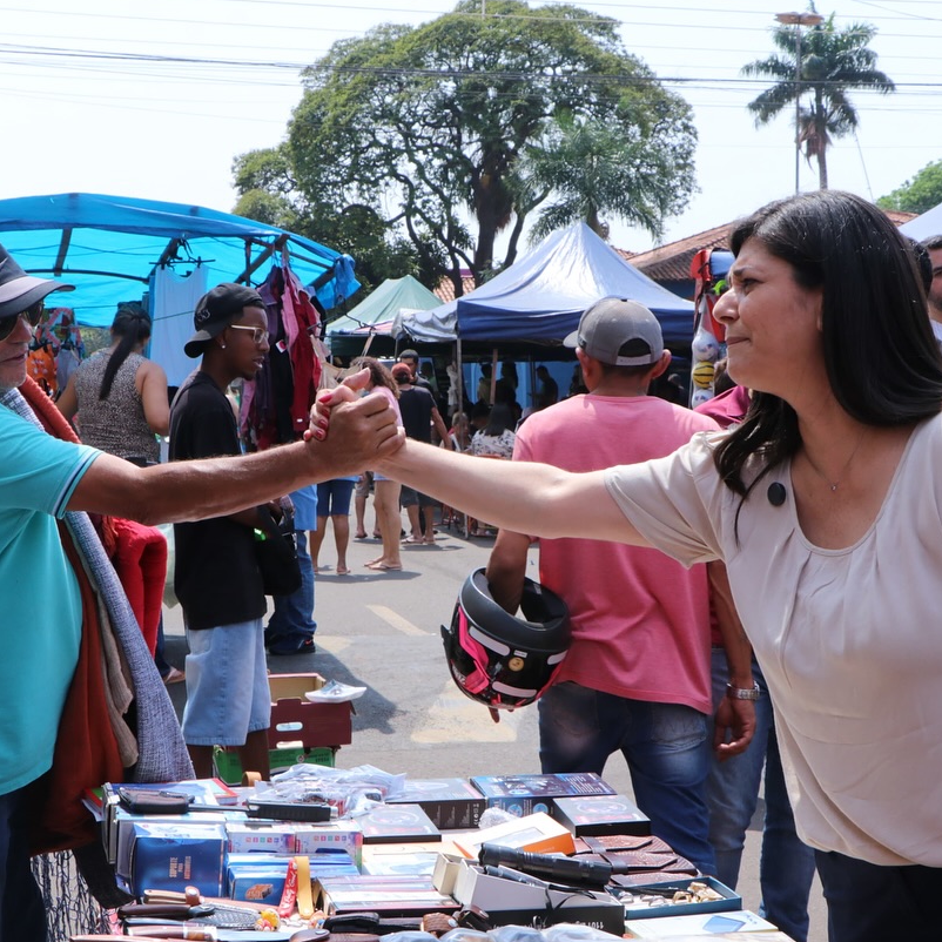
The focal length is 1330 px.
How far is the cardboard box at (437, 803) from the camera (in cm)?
335.7
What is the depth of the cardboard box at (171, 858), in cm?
272.3
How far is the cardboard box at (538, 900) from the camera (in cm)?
257.6
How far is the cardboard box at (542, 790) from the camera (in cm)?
338.3
